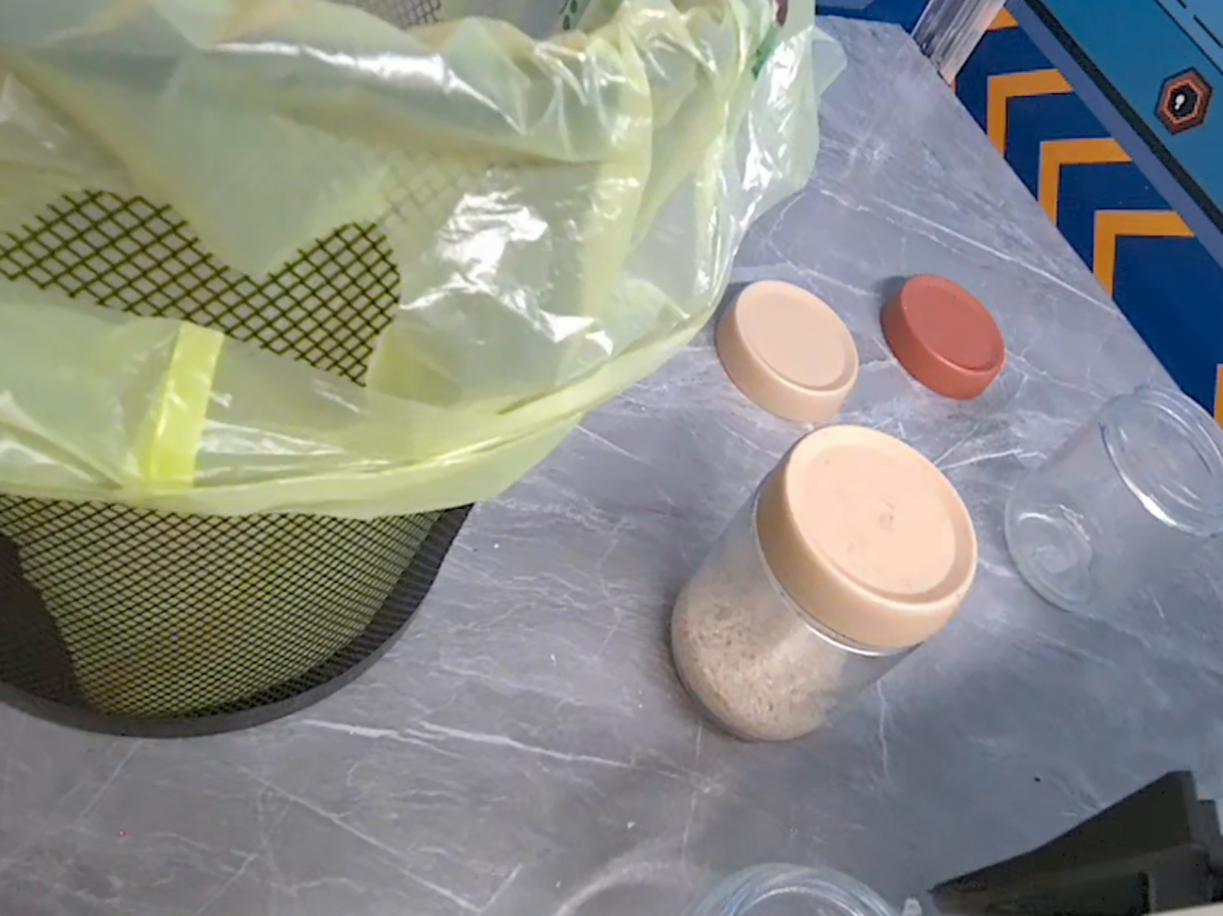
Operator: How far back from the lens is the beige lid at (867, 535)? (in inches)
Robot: 13.6in
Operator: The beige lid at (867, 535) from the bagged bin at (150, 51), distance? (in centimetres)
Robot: 26.8cm
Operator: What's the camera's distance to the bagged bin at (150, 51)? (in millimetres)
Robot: 114mm
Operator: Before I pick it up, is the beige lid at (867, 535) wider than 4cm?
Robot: yep
